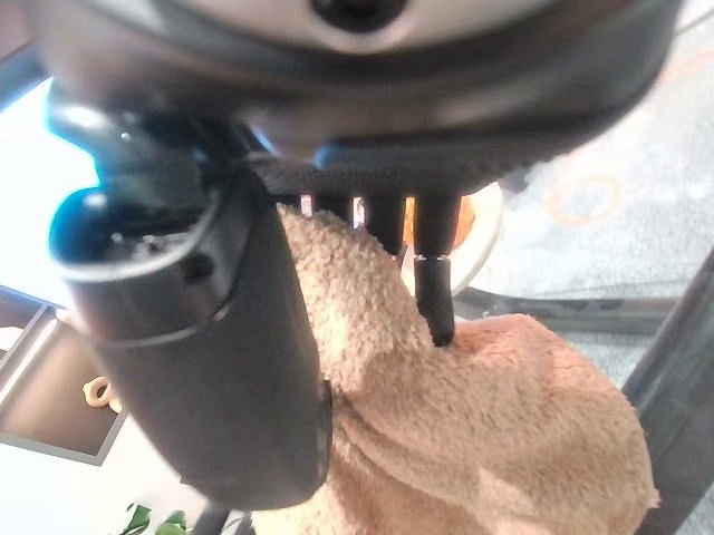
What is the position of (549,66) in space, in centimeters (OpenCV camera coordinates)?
(2.6, -2.9, 4.6)

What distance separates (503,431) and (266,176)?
0.087m

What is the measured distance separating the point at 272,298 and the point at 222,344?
12 millimetres

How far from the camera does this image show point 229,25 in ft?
0.134

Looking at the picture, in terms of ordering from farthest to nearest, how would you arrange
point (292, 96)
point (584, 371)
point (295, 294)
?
1. point (584, 371)
2. point (295, 294)
3. point (292, 96)

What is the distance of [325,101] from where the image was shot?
0.050 m

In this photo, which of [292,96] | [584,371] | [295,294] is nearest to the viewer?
[292,96]

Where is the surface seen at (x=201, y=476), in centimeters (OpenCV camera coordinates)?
(-3.3, 4.2, 7.2)

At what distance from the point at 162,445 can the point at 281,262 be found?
0.045m

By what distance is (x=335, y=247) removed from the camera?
8.1cm

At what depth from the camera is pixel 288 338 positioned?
70 millimetres

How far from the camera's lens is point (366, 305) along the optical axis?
0.083 metres

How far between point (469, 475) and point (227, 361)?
0.074 meters

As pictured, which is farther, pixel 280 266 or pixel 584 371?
pixel 584 371

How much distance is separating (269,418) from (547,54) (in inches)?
3.06

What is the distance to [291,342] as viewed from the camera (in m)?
0.071

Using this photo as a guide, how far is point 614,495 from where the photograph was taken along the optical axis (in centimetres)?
8.9

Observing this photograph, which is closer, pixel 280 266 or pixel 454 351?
pixel 280 266

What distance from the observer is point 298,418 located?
7.5cm

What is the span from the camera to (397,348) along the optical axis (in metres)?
0.085

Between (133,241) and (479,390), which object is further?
(479,390)

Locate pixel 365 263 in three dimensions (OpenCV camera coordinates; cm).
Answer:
(0.2, -0.4, 8.3)

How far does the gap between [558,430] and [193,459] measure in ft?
0.294
